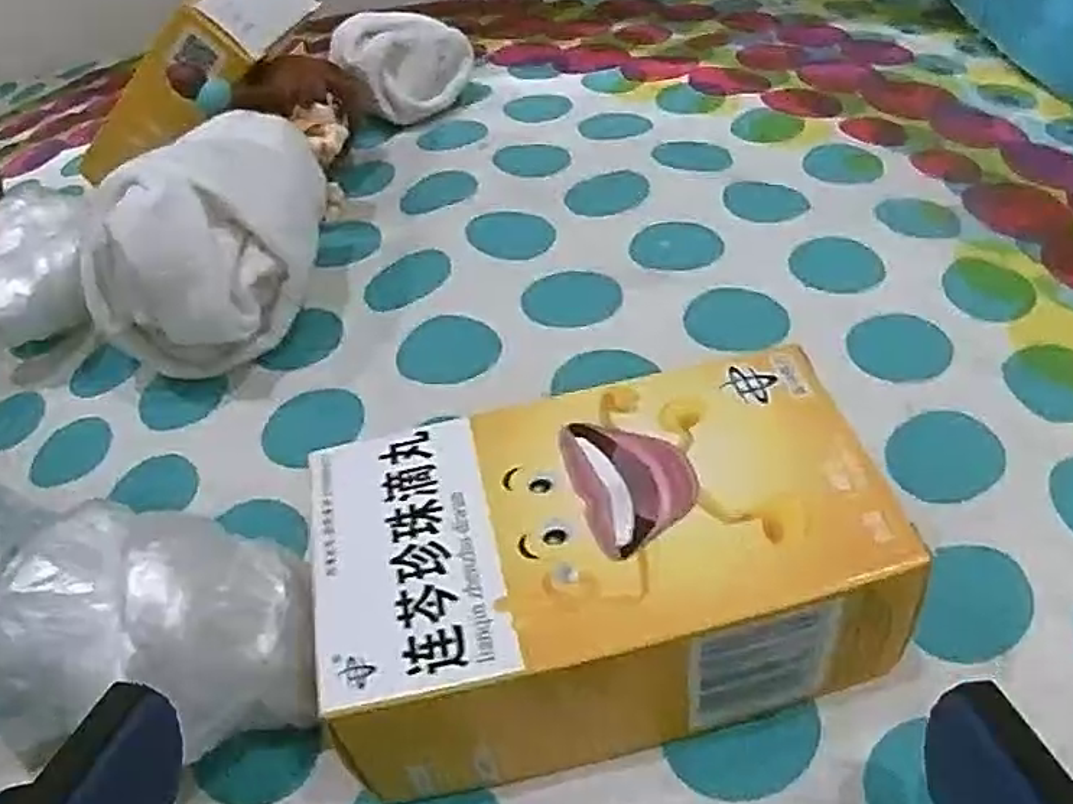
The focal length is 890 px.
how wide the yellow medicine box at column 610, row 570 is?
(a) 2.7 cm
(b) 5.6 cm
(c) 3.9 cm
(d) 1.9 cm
b
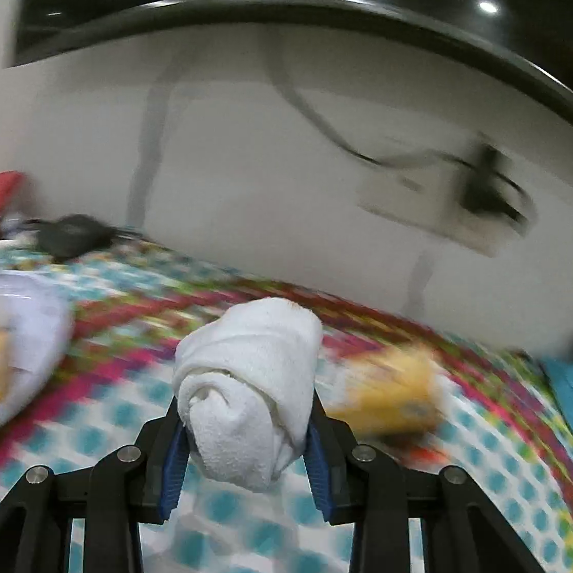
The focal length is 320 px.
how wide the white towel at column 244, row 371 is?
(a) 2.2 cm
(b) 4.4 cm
b
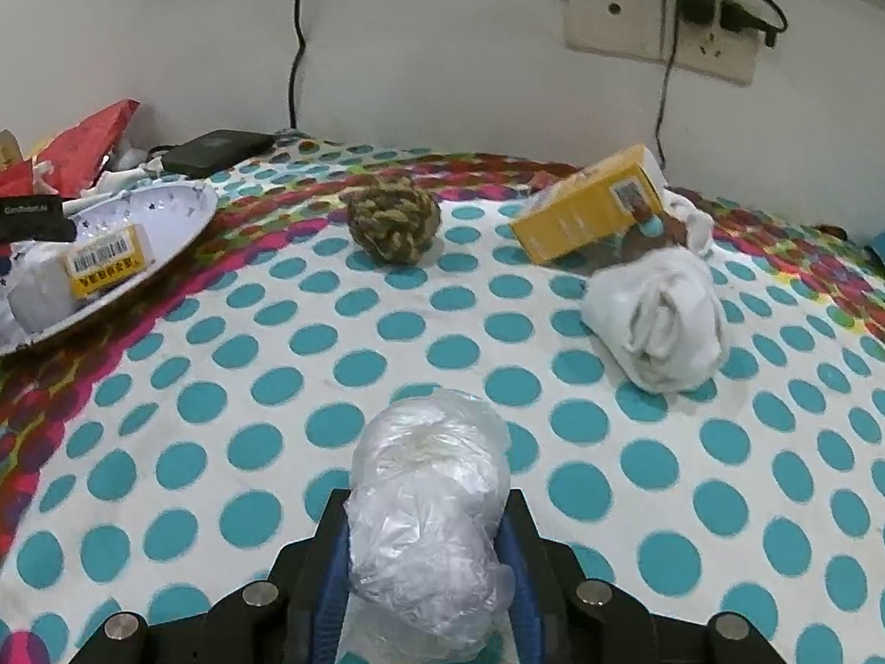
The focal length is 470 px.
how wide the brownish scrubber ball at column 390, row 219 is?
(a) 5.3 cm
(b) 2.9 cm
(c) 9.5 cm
a
